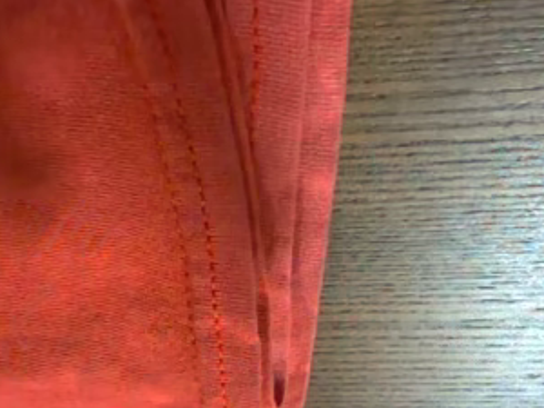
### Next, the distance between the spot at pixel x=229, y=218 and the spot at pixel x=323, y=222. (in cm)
approx. 2cm

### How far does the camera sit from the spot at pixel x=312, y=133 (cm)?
approx. 11cm

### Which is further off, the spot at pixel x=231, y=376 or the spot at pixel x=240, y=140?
the spot at pixel x=231, y=376

